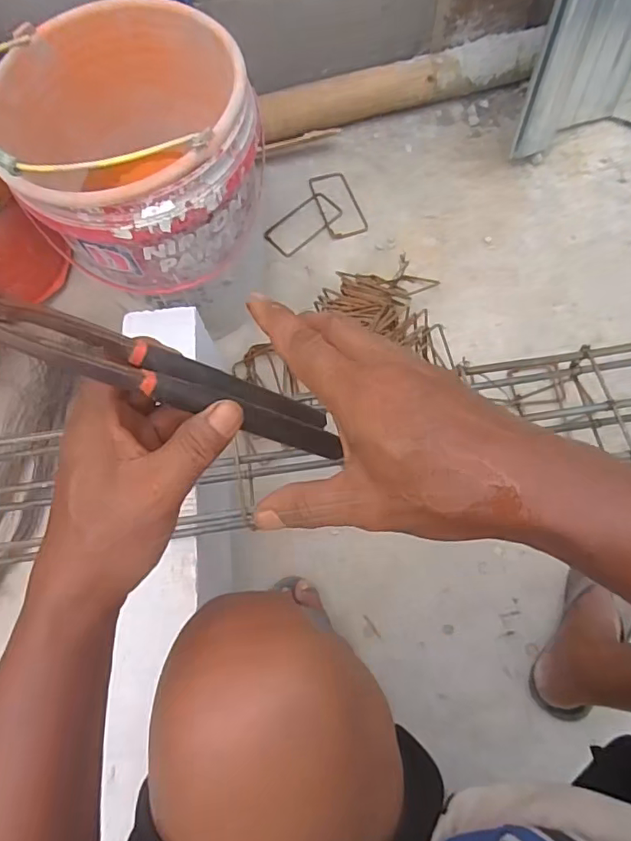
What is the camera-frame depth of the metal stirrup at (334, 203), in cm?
103.1
